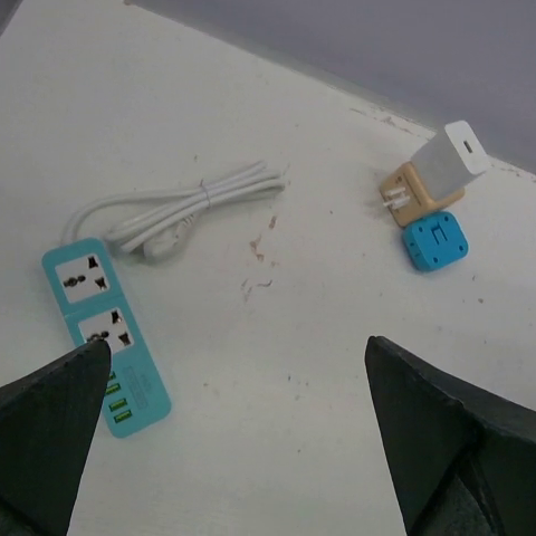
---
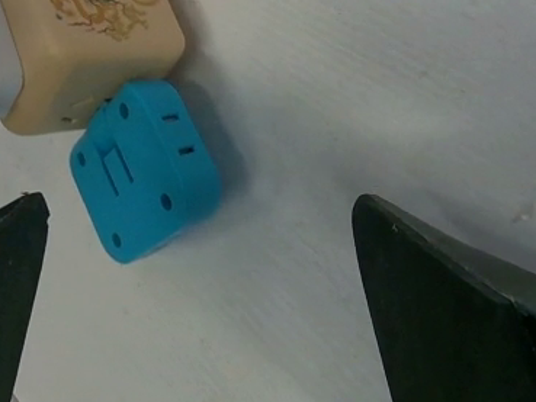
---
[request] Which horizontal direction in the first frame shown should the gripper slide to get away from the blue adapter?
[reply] Left.
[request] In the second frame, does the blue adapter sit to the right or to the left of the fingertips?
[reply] Left.
